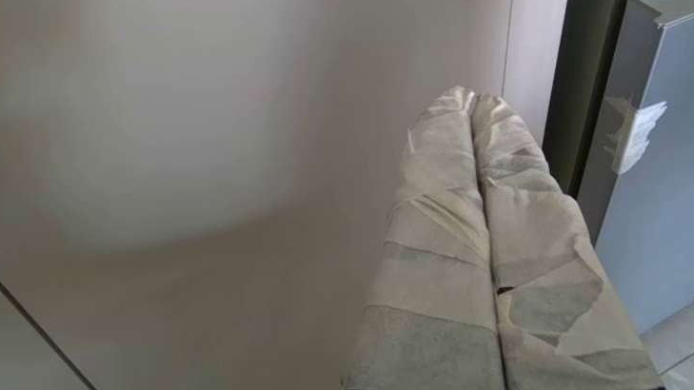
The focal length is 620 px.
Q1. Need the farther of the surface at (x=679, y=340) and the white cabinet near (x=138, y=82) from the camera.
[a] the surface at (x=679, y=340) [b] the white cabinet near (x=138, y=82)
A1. a

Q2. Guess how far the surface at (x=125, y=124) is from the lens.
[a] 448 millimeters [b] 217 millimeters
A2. a

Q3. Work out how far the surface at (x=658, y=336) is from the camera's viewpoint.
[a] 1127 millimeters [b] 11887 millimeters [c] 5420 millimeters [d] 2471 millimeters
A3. a

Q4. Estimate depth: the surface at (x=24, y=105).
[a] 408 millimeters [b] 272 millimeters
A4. a

